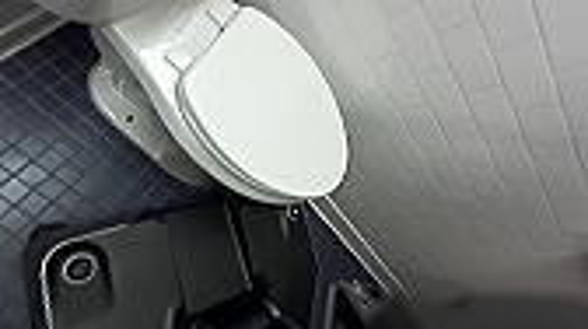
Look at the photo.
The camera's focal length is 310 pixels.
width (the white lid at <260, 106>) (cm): 40.4
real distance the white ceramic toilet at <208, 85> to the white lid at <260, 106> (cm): 11.8
